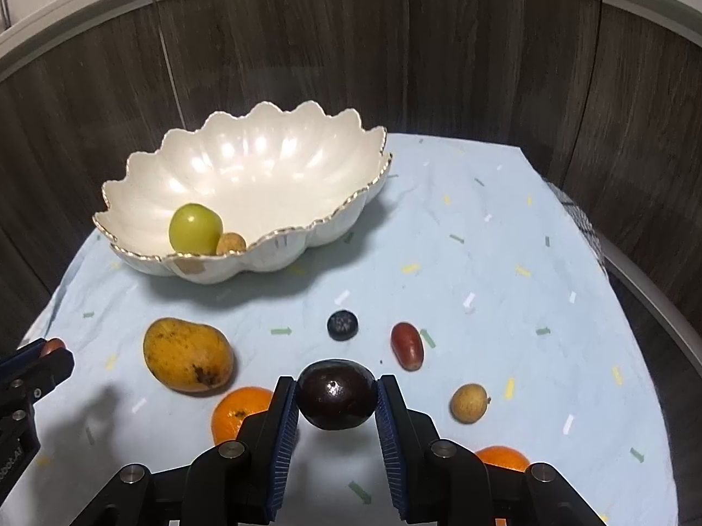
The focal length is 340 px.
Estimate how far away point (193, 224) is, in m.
0.248
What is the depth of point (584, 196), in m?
0.354
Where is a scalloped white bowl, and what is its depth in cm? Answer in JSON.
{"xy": [276, 162], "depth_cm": 37.2}
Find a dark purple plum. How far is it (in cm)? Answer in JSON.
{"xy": [338, 394], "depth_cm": 10.5}
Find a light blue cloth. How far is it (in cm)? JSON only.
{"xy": [495, 249], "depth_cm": 27.2}
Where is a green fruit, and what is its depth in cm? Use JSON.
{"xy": [196, 229], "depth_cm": 24.9}
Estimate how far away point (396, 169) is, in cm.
36.8
